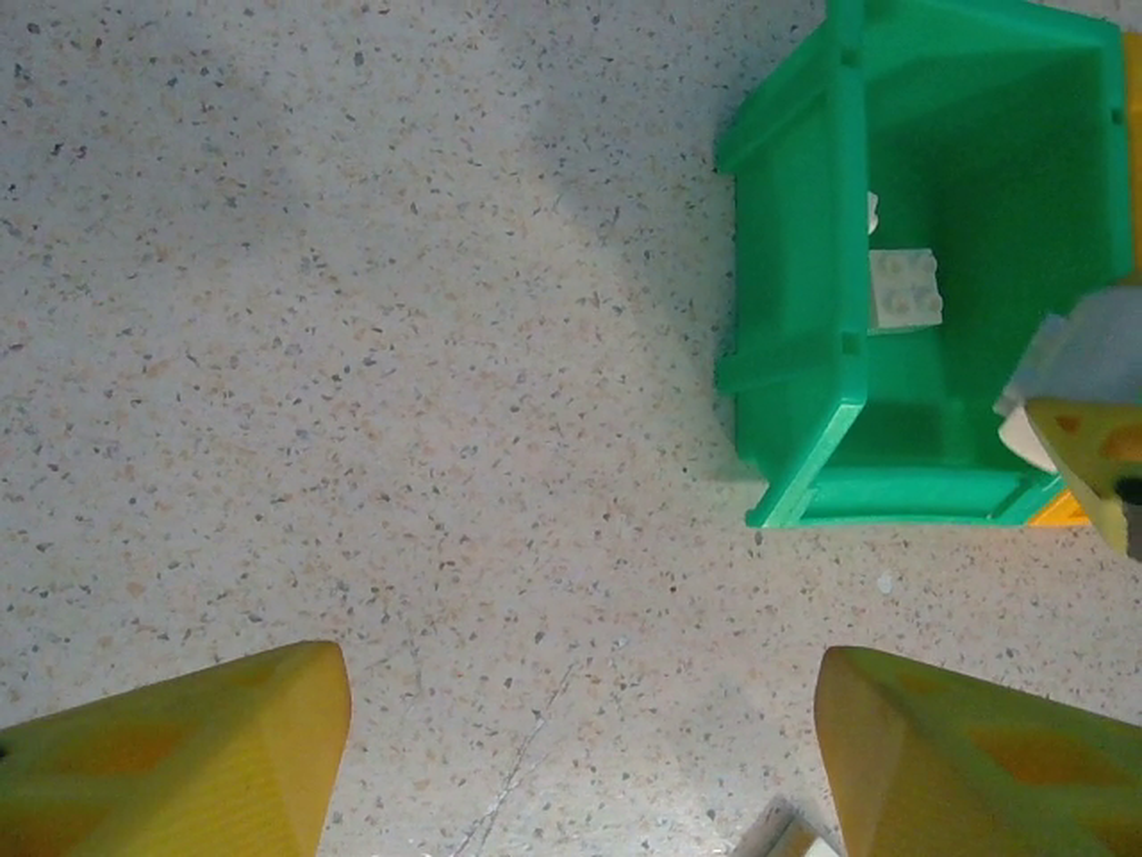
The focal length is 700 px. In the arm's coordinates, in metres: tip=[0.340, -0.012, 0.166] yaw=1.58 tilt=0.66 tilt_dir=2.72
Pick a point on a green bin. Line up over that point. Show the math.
Green bin: at (973, 111)
Going straight down, the gripper lands at: (442, 578)
Offset right in the picture ≈ 0.202 m
Offset up in the picture ≈ 0.186 m
Picture right, in the arm's axes = (cos(yaw), sin(yaw)) = (cos(1.58), sin(1.58)) = (-0.009, 1.000)
Picture up, in the arm's axes = (-sin(yaw), cos(yaw)) = (-1.000, -0.009)
Move = offset right × picture right + offset up × picture up = 0.202 × (-0.009, 1.000) + 0.186 × (-1.000, -0.009) = (-0.188, 0.200) m
Target = tip + move = (0.340, -0.012) + (-0.188, 0.200) = (0.152, 0.188) m
Length of the move = √((-0.188)² + 0.200²) = 0.274 m
Lined up before the move (within 0.02 m)? 0.274 ≥ 0.02, so no
